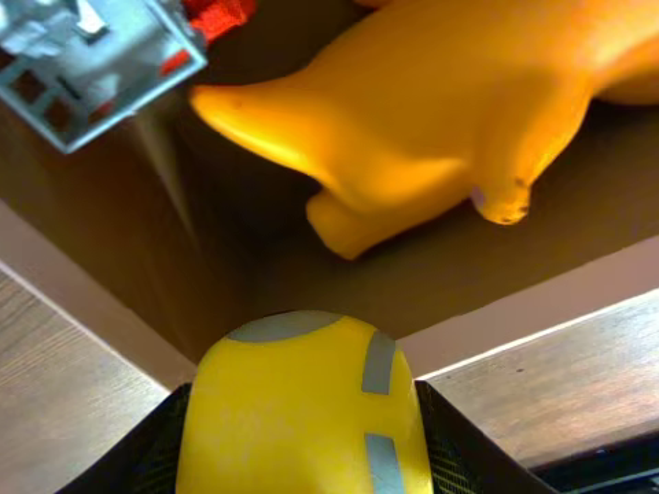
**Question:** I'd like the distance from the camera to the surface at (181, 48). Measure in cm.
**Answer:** Roughly 8.5 cm

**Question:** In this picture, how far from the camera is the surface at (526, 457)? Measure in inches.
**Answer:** Roughly 13.7 in

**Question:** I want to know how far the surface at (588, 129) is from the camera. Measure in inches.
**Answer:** Roughly 5.6 in

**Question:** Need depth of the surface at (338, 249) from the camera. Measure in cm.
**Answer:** Roughly 14.4 cm

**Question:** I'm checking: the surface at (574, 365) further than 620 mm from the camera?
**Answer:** No

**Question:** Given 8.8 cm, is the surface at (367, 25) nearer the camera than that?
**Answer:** No

